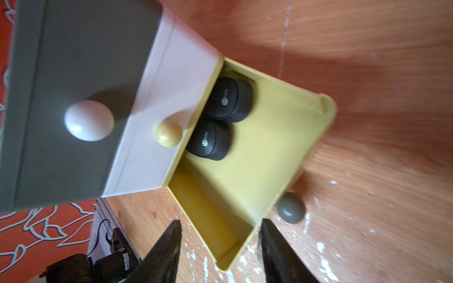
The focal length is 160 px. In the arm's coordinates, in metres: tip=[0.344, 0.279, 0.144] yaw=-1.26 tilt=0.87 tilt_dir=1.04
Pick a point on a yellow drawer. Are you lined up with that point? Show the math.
Yellow drawer: pixel (269, 147)
Spot straight below the gripper: (277, 202)
Error right in the image ≈ -0.018 m
Error up in the image ≈ 0.058 m
Image right, in the arm's axes = (cos(yaw), sin(yaw)) = (cos(-1.26), sin(-1.26)) = (0.306, -0.952)
Image up, in the arm's axes = (-sin(yaw), cos(yaw)) = (0.952, 0.306)
Move = error right · image right + error up · image up = -0.018 · (0.306, -0.952) + 0.058 · (0.952, 0.306) = (0.050, 0.035) m
Goal = tip + move = (0.344, 0.279) + (0.050, 0.035) = (0.394, 0.314) m
Distance to move = √(0.050² + 0.035²) = 0.061 m
Lined up (within 0.02 m)? 0.061 ≥ 0.02, so no
